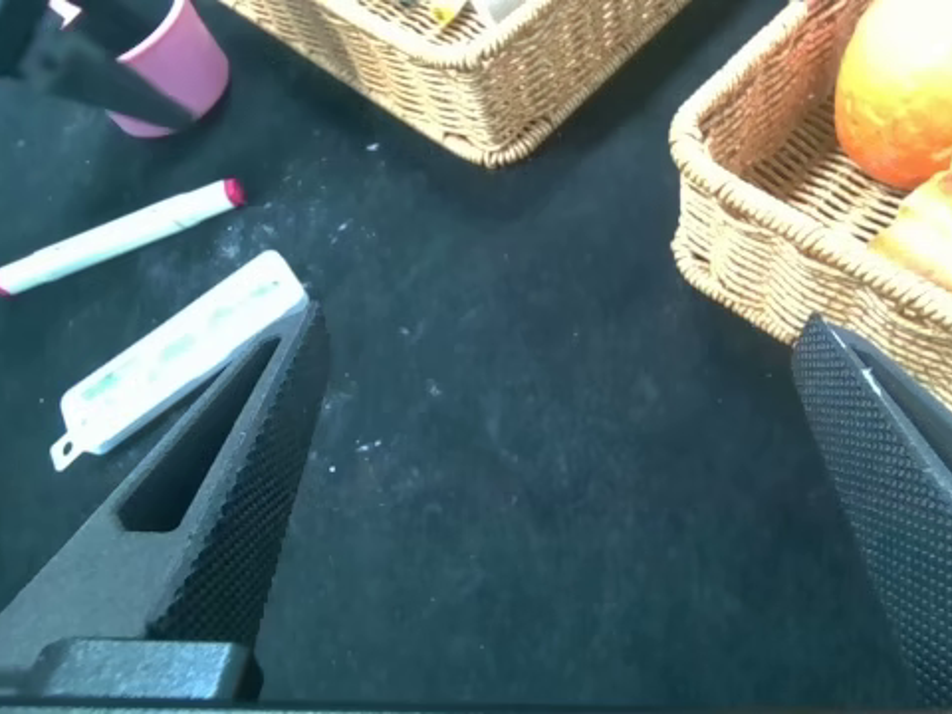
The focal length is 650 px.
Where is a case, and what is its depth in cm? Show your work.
Position in the image: (181, 357)
Edges: (52, 446), (294, 273)
Size in pixels = √((294 − 52)² + (446 − 273)²) = 297 px
Real size ≈ 14.7 cm
Distance from the camera = focal length × real size / size in pixels = 650 × 14.7 / 297 = 32.2 cm
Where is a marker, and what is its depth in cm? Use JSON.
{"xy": [110, 237], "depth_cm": 35.7}
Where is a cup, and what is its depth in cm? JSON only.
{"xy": [171, 72], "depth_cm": 37.5}
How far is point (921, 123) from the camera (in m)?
0.219
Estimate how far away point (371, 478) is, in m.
0.267
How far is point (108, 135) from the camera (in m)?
0.423
